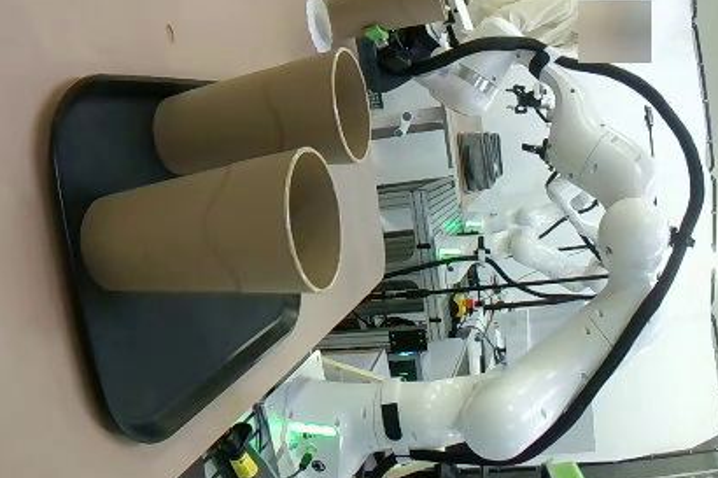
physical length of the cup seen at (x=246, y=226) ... 17.0 centimeters
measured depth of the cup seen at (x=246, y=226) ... 33.8 centimeters
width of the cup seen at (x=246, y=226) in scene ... 7.1 centimeters
